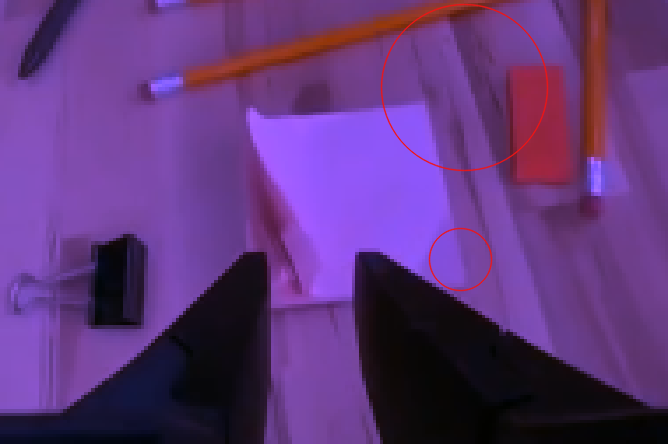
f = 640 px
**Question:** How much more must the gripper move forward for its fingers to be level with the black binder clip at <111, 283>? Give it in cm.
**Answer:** Roughly 11.4 cm.

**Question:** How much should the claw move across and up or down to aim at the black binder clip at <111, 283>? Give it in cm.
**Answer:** Left 6.7 cm, down 7.1 cm.

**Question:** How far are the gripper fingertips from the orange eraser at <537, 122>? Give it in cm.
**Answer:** Roughly 17.1 cm.

